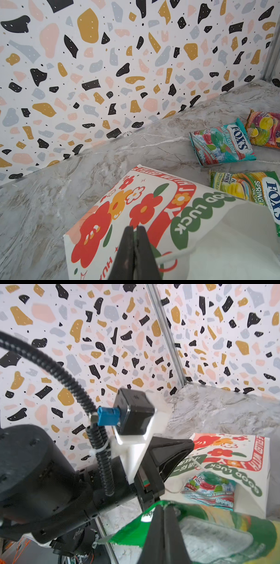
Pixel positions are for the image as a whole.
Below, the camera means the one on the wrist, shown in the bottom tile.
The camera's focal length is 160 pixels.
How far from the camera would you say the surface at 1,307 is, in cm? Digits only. 52.8
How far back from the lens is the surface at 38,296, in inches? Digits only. 21.8
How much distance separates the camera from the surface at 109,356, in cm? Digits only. 70.2
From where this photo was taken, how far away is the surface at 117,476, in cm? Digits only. 18.6
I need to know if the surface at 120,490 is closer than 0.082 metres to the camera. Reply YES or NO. NO
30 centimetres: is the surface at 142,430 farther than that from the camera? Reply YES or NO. NO
